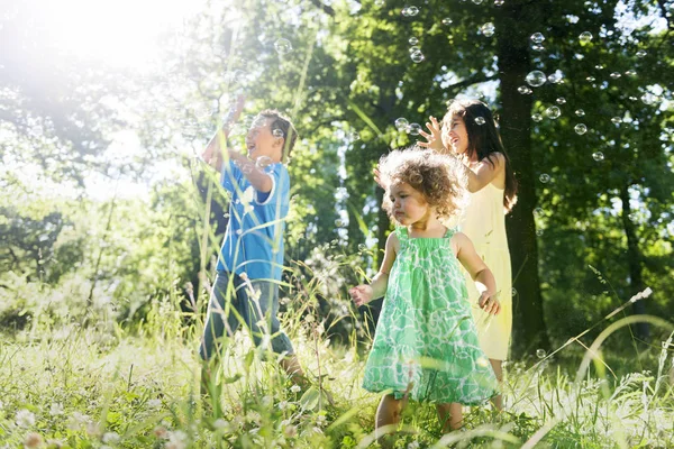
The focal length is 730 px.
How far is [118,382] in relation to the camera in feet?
13.8

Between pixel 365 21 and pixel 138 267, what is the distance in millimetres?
13486

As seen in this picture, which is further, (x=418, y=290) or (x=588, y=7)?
(x=588, y=7)

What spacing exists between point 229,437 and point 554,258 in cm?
1938

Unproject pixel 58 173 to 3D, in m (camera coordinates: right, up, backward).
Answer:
(-7.42, 1.36, -19.41)

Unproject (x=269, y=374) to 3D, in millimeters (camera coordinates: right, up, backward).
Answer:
(-315, -696, -3373)

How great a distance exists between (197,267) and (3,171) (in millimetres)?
5704

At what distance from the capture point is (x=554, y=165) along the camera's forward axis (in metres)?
12.9

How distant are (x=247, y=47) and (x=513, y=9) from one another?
9.80m

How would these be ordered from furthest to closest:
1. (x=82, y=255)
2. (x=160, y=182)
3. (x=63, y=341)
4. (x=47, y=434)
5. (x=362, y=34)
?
(x=160, y=182) → (x=82, y=255) → (x=362, y=34) → (x=63, y=341) → (x=47, y=434)

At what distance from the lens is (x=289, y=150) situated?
4.30 m

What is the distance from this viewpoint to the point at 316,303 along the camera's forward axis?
3283 millimetres

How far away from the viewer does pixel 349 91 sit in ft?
51.9

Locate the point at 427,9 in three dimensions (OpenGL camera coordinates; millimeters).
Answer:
(1418, 3373, -11398)

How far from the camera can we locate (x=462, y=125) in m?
4.51

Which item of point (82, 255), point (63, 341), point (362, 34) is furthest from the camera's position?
point (82, 255)

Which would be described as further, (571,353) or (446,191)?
(571,353)

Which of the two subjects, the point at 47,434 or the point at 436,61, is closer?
the point at 47,434

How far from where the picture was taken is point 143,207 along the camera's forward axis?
2625cm

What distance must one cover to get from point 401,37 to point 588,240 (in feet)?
30.1

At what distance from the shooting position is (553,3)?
10.5 meters

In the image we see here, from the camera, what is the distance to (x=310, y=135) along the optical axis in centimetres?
1638

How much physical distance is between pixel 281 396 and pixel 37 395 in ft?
5.87
